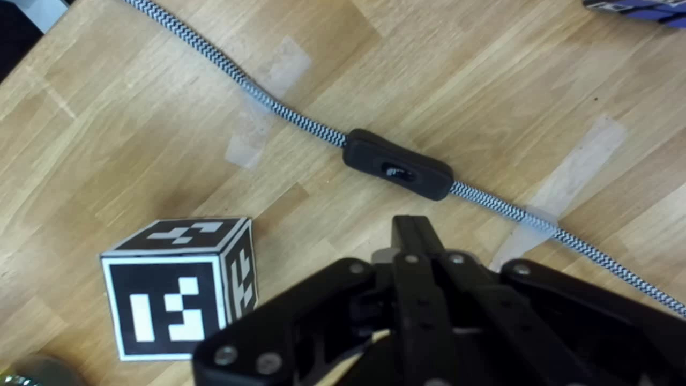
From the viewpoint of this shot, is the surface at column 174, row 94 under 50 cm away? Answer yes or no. Yes.
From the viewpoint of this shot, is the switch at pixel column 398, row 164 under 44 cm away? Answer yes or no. Yes.
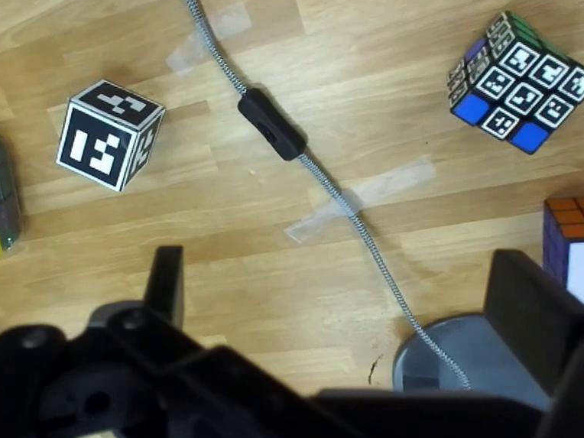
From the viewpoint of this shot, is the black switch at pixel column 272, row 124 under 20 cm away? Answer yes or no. No.
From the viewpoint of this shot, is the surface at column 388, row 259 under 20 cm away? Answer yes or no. No.
